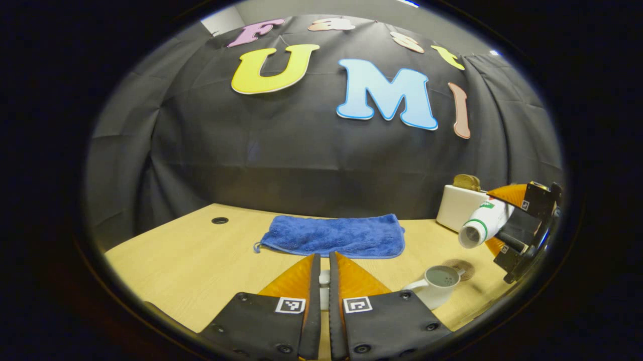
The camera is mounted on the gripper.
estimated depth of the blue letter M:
19.8 inches
